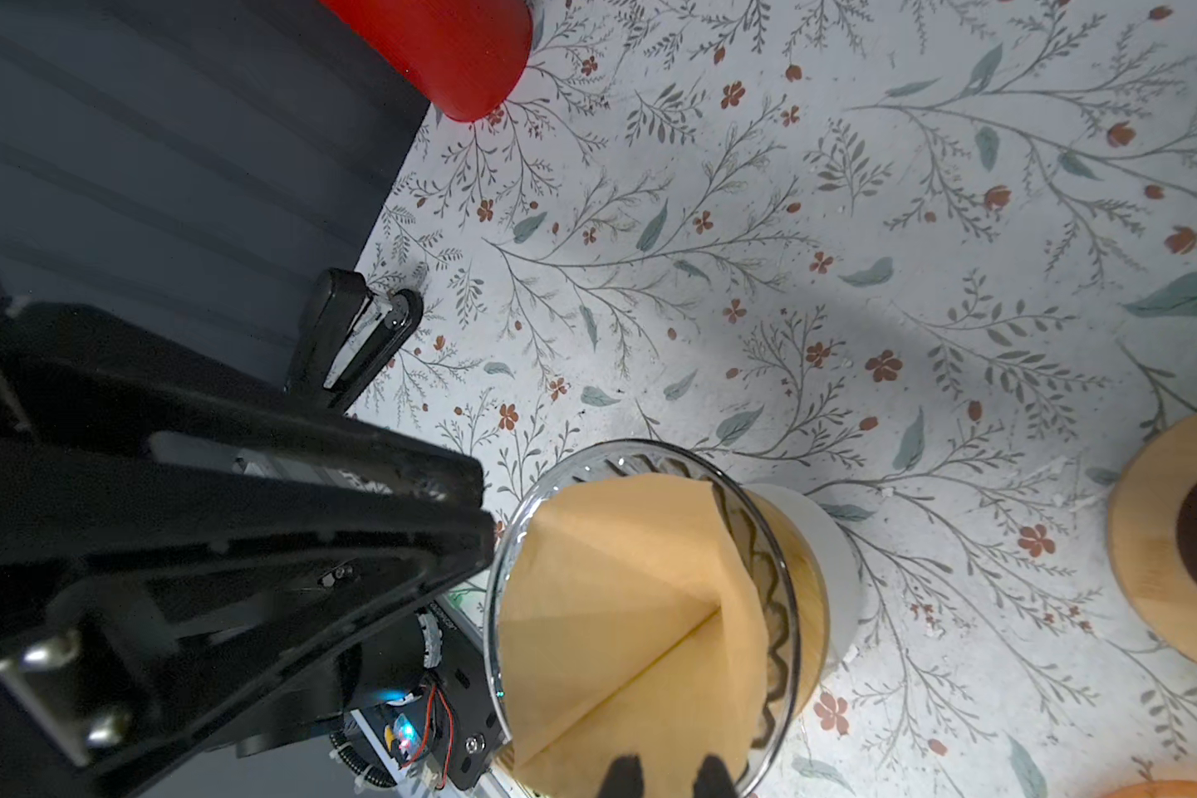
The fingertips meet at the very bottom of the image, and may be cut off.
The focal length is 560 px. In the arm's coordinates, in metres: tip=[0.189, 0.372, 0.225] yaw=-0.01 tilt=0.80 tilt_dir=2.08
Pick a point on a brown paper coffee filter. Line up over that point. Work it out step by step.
Brown paper coffee filter: at (615, 587)
Where the gripper would land: (767, 715)
Offset right in the image ≈ -0.051 m
Offset up in the image ≈ 0.031 m
Image right, in the arm's axes = (cos(yaw), sin(yaw)) = (cos(-0.01), sin(-0.01)) = (1.000, -0.010)
Image up, in the arm's axes = (-sin(yaw), cos(yaw)) = (0.010, 1.000)
Move = offset right · image right + offset up · image up = -0.051 · (1.000, -0.010) + 0.031 · (0.010, 1.000) = (-0.051, 0.032) m
New position = tip + move = (0.189, 0.372) + (-0.051, 0.032) = (0.138, 0.404) m
Distance to move = √((-0.051)² + 0.032²) = 0.060 m
Lined up before the move (within 0.02 m)? 0.060 ≥ 0.02, so no
